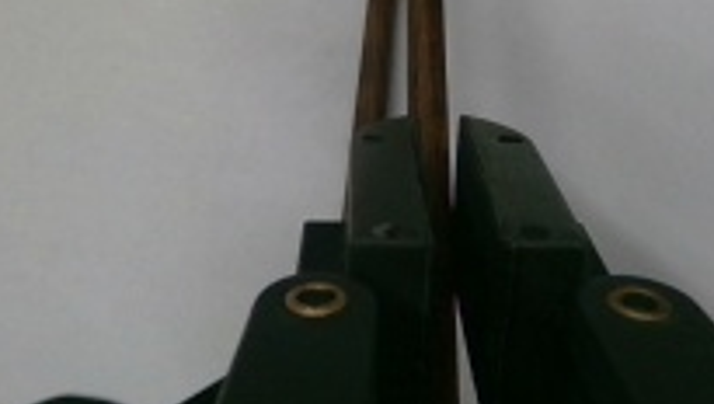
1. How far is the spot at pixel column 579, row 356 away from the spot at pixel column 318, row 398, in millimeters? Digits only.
24
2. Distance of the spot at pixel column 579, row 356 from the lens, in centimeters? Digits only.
6.8
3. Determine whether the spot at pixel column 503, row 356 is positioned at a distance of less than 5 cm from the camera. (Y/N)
N.
